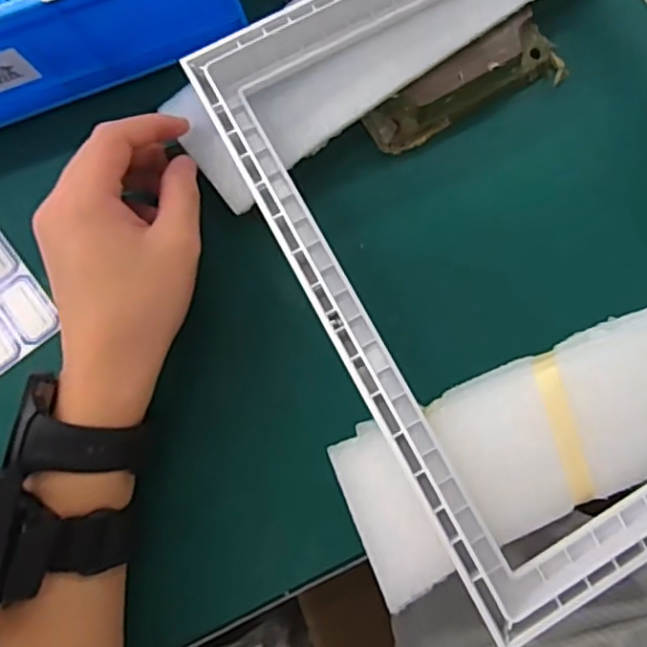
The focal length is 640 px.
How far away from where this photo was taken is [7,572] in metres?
0.296

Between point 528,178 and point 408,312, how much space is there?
0.382 feet

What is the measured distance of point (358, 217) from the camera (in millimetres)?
378

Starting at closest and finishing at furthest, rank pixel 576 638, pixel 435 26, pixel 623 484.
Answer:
pixel 623 484, pixel 435 26, pixel 576 638

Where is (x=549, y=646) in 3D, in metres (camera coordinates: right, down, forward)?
(0.155, 0.213, 0.430)

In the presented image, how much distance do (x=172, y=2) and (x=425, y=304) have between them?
0.728ft

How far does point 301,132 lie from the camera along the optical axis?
0.356 m

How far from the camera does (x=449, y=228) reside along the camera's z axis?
387mm

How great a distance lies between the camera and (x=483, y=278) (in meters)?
0.389

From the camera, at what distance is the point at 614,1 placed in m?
0.347

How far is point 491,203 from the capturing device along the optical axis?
1.271 ft

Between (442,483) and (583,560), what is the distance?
7.3cm

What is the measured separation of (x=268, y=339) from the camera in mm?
371

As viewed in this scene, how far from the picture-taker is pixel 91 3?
13.31 inches

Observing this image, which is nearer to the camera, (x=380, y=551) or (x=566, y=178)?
(x=380, y=551)

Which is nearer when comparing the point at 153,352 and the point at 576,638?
the point at 153,352

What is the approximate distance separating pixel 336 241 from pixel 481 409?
0.129 metres

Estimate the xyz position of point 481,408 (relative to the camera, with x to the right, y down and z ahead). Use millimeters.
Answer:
(81, 41, 314)

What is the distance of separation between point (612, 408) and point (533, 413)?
0.040 meters

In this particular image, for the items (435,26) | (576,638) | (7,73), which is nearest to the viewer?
(435,26)

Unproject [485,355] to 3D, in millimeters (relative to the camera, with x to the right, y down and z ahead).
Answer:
(102, 18, 384)

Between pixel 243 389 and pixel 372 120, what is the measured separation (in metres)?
0.173
